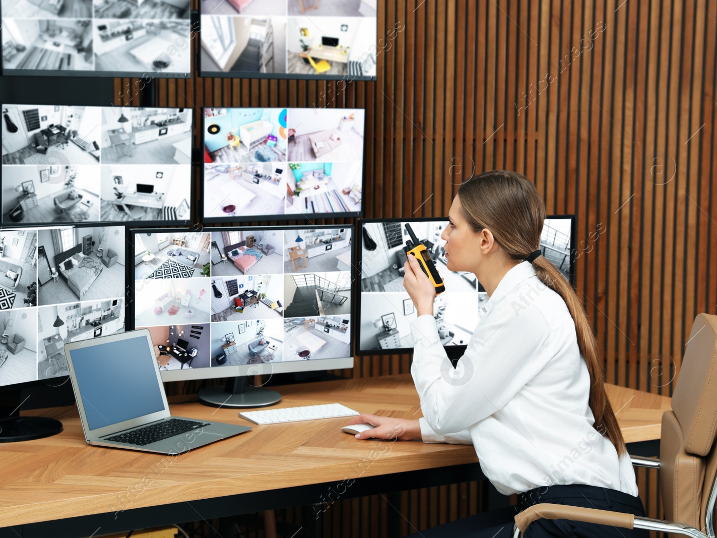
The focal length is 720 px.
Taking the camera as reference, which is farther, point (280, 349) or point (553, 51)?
point (553, 51)

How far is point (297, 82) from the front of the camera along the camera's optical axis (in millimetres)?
3376

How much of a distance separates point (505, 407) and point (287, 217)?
1.27m

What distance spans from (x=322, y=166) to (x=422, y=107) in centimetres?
91

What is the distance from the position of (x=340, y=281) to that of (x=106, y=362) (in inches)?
32.5

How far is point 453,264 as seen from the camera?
1951 millimetres

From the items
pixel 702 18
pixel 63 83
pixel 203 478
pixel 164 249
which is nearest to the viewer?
pixel 203 478

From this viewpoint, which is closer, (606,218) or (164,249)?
(164,249)

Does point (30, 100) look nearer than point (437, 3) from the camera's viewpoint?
Yes

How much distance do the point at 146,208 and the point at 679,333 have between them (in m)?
2.38

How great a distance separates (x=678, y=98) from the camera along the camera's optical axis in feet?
10.7

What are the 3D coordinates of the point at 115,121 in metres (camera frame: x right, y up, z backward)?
(-0.82, 0.50, -2.46)

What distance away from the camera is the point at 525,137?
3408 mm

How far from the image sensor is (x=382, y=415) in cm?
234

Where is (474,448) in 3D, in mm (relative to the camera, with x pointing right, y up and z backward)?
(302, -465, -1881)

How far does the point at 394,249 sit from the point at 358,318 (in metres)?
0.27

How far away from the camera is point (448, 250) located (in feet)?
6.41

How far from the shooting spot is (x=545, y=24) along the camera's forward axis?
3342 millimetres

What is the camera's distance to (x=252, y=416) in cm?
224

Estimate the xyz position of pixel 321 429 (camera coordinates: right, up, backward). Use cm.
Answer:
(-11, -48, -216)

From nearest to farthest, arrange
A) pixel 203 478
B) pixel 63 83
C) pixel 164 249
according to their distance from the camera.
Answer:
pixel 203 478
pixel 164 249
pixel 63 83

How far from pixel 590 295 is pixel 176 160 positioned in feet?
6.48

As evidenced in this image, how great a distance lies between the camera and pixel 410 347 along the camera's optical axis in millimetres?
2610
